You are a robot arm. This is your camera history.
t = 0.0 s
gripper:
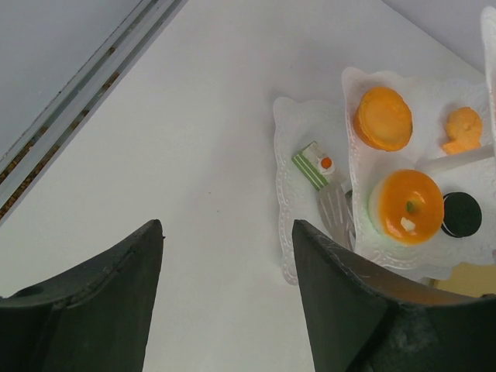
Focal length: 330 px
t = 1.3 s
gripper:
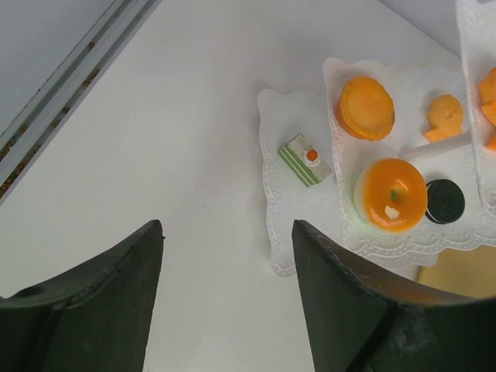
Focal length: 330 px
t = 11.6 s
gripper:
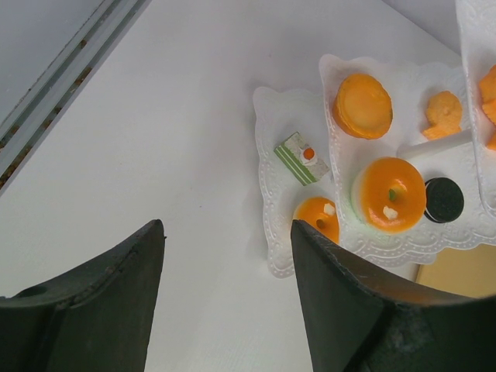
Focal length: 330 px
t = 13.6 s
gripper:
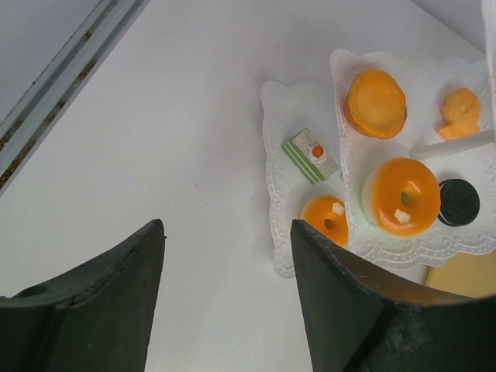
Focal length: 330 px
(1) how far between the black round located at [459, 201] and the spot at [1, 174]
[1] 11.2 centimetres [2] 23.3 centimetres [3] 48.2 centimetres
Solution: 3
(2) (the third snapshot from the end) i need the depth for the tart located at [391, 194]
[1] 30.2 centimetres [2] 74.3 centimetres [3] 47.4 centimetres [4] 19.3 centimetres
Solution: 1
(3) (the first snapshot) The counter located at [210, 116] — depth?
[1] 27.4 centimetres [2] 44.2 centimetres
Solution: 2
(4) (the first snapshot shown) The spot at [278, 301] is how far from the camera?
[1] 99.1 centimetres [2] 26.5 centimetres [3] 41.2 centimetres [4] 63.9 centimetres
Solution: 3
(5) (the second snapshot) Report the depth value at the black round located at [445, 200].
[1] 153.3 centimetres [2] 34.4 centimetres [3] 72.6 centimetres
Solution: 2
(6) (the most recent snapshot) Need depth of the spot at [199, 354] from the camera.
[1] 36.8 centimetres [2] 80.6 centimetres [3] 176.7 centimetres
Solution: 1
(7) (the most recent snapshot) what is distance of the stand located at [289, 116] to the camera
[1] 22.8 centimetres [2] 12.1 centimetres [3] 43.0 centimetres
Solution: 3
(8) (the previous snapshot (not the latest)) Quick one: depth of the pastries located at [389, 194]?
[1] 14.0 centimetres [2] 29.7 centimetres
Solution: 2
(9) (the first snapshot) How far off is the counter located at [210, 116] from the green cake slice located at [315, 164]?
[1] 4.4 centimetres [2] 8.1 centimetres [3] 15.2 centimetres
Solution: 3
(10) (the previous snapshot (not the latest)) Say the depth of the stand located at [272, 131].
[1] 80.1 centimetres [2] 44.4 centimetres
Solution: 2
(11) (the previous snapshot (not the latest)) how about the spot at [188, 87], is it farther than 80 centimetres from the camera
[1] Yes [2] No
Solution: 2
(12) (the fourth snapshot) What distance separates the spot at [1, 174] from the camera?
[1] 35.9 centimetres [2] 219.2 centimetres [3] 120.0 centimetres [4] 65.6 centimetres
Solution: 1
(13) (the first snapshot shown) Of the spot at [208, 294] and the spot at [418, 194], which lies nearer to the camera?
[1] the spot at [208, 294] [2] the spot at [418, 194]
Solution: 2
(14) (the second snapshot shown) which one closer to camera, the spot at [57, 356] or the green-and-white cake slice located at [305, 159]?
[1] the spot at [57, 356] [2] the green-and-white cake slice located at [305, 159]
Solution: 1
